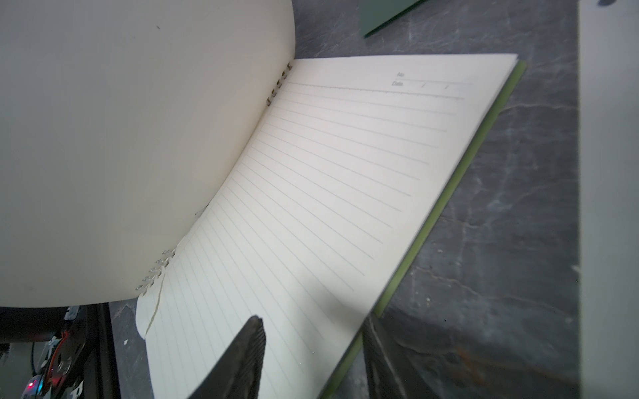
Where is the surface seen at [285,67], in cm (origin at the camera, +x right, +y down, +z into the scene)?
(-2.7, -11.6, 21.1)

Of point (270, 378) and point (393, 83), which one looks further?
point (393, 83)

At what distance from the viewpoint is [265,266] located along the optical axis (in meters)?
0.141

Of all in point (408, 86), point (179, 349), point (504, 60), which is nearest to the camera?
point (504, 60)

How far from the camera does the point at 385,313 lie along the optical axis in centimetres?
9.8

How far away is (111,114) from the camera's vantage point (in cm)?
12.2

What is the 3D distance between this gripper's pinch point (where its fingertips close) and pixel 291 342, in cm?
3.1

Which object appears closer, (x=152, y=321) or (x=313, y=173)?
(x=313, y=173)

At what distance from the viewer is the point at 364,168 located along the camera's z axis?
0.128 metres

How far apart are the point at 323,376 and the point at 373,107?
0.456 ft

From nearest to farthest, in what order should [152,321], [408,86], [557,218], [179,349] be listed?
[557,218] → [408,86] → [179,349] → [152,321]

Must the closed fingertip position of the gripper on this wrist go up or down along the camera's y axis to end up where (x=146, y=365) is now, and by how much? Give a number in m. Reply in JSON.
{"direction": "down", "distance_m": 0.075}

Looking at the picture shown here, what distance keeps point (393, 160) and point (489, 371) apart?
0.087m

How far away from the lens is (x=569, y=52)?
0.094 metres

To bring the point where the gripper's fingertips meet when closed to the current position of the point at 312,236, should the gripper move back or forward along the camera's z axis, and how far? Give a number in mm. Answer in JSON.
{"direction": "forward", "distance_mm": 35}

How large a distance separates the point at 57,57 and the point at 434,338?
0.642ft

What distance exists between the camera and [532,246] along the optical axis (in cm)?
7.9

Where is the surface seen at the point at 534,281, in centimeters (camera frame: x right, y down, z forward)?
(7.5, 2.6, 7.6)

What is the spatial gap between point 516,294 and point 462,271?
0.016m

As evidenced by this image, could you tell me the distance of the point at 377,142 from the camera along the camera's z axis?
0.129 metres

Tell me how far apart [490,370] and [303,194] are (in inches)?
4.39

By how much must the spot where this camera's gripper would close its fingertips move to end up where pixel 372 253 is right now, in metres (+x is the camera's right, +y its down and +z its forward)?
(0.028, -0.026, 0.013)

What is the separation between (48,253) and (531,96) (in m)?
0.267

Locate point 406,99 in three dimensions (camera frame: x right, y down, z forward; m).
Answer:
(0.054, -0.053, 0.129)

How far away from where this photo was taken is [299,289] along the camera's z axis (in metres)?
0.124

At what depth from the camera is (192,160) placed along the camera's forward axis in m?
0.169

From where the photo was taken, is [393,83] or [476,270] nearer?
[476,270]
